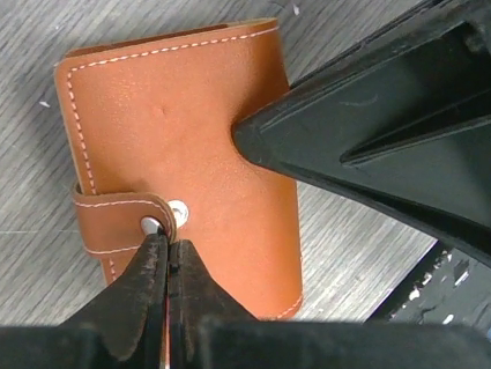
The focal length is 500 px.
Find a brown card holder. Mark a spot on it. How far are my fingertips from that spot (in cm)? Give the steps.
Where the fingertips would meet: at (165, 246), depth ≈ 14.9 cm
Brown card holder: at (158, 93), depth ≈ 14.3 cm
Forward = object depth − fingertip depth = 14.3 − 14.9 = -0.6 cm
Right of the fingertips ≈ -0.2 cm
Down from the fingertips ≈ -4.4 cm
Total distance = √(forward² + right² + down²) = √((-0.6)² + (-0.2)² + (-4.4)²) = 4.4 cm
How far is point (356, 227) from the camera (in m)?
0.214
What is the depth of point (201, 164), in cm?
15.3
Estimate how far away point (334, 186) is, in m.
0.141
